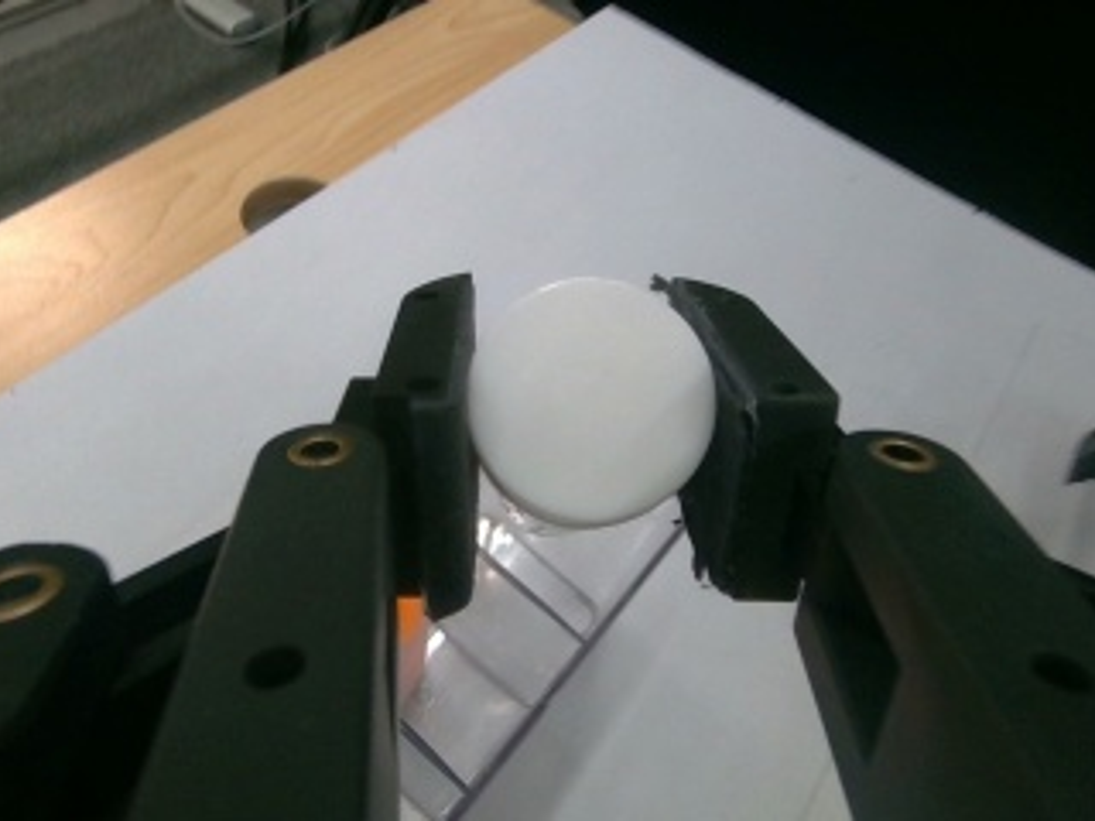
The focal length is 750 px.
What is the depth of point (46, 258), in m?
0.324
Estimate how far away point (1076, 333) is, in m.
0.364
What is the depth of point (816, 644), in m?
0.082
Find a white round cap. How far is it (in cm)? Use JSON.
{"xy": [590, 401], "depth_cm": 9.6}
